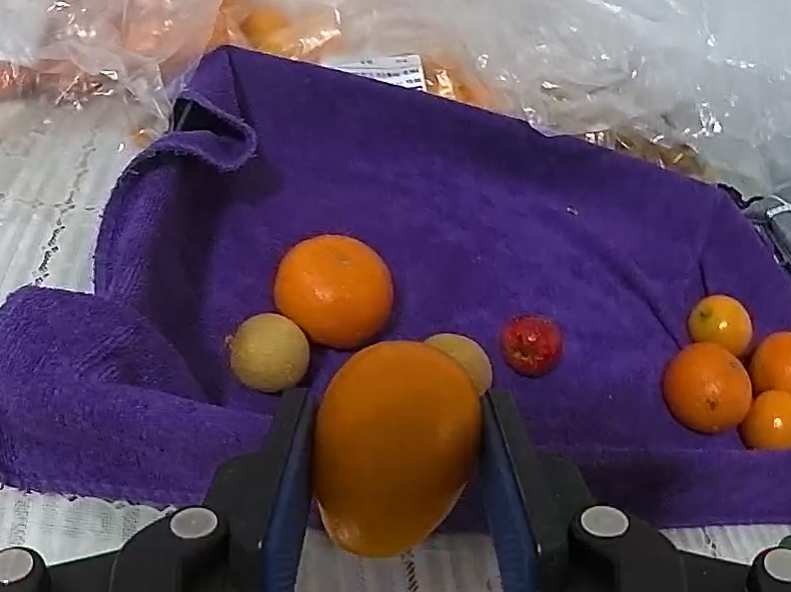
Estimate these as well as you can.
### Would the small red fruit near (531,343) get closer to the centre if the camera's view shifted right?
yes

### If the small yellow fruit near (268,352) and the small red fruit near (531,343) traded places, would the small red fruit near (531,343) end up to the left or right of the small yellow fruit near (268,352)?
left

